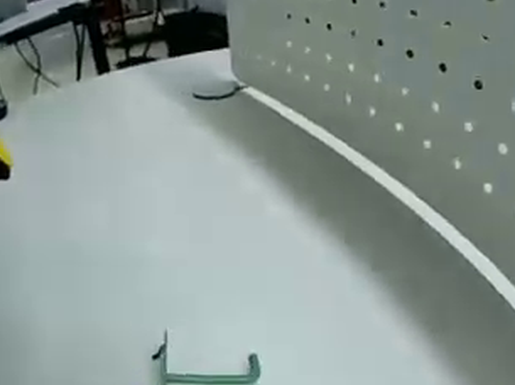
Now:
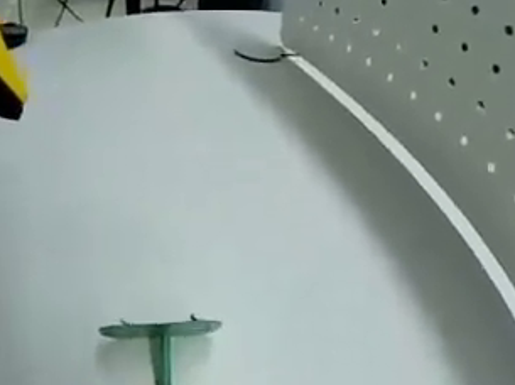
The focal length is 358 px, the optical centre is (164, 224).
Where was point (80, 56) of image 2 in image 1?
[58, 121]
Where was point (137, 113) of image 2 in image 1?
[114, 167]
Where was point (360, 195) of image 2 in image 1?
[321, 202]
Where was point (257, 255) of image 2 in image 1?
[230, 270]
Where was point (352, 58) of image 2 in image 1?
[300, 80]
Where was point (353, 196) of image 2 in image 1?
[314, 205]
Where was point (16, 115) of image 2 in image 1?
[5, 177]
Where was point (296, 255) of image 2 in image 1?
[265, 264]
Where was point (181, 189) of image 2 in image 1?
[158, 226]
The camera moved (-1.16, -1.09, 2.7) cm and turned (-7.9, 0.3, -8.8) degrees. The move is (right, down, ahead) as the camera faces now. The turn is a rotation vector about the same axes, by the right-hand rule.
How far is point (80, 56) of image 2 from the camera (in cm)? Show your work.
Same point in image 1: (58, 121)
Lens distortion: too large to triangulate
Depth ≈ 33.4 cm
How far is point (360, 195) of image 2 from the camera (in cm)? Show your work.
Same point in image 1: (321, 202)
Lens distortion: too large to triangulate
Depth ≈ 19.2 cm
